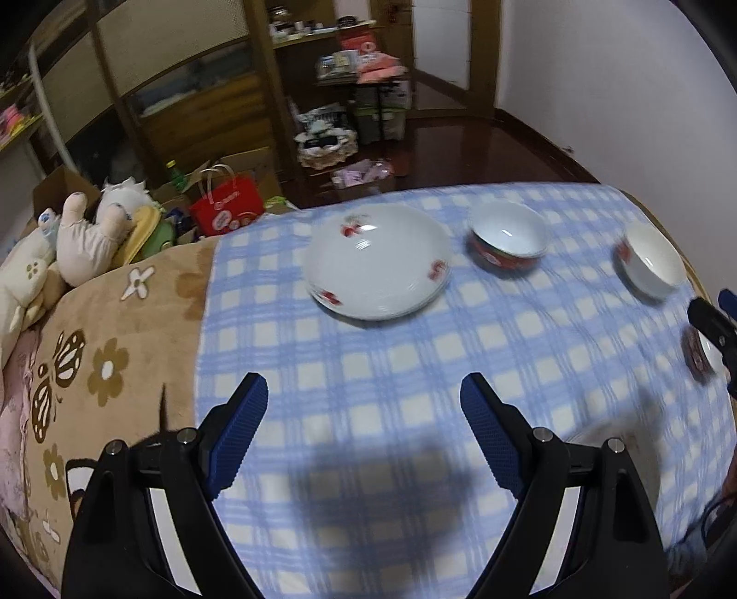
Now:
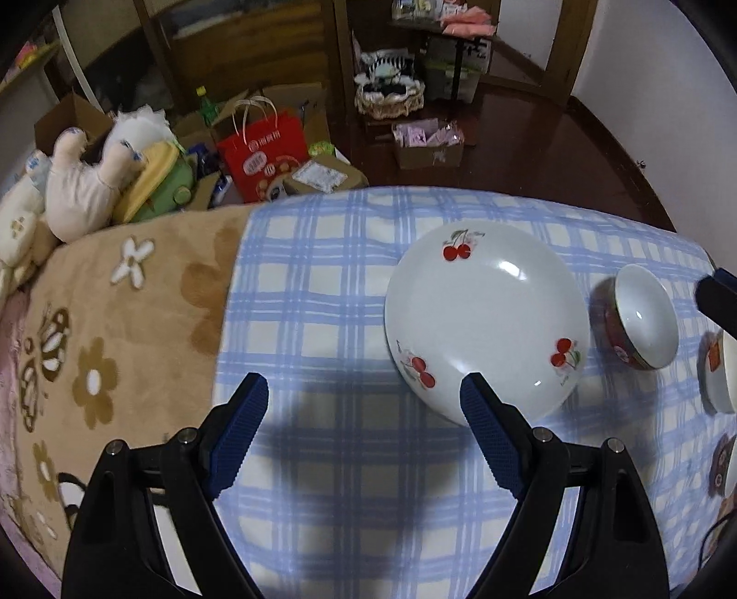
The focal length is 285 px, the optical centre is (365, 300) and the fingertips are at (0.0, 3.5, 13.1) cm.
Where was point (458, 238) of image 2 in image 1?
[351, 221]
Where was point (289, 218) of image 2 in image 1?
[245, 234]
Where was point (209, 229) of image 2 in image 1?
[193, 251]
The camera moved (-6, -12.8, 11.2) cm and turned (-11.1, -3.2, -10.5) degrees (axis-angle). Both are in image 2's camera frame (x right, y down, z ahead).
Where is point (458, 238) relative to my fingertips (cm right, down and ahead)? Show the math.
Match in image 1: (351, 221)
Lens distortion: small
Corrected for the turn = (351, 221) rotated by (11.1, 3.2, 10.5) degrees = (388, 158)
Shift in y = 158 − 238 = -80 px
Pixels from centre = 158 − 300 = -142 px
Depth = (focal length × move down − pixels from centre × move ahead) / shift = (285 × (-12.8) − (-142) × 11.2) / (-80) = (-3648 − (-1590.4)) / (-80) = -2057.6 / (-80) = 25.7 cm
Right of the camera ≈ 8.9 cm
Down from the camera ≈ -5.9 cm
From the fingertips = (right, down, depth) − fingertips = (8.9, -5.9, 25.7) − (0.0, 3.5, 13.1) = (8.9, -9.4, 12.6) cm
If I closed now, would that point be between the fingertips? no
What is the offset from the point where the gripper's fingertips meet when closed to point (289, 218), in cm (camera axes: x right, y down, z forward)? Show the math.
Match in image 1: (245, 234)
Lens distortion: too large to triangulate
Depth ≈ 28.1 cm
Right of the camera ≈ -7.8 cm
Down from the camera ≈ -8.5 cm
From the fingertips = (right, down, depth) − fingertips = (-7.8, -8.5, 28.1) − (0.0, 3.5, 13.1) = (-7.8, -12.0, 15.0) cm
If I closed now, would that point be between the fingertips? no
